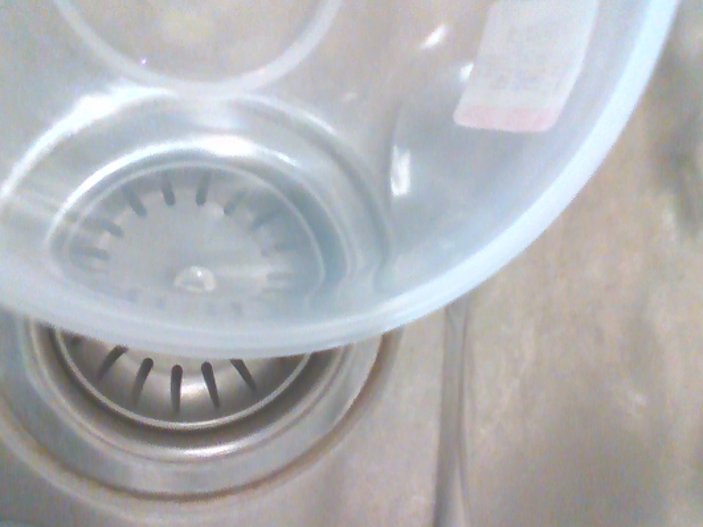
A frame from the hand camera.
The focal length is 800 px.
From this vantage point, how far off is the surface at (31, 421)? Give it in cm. 21.6
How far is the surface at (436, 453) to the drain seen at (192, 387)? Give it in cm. 7.8
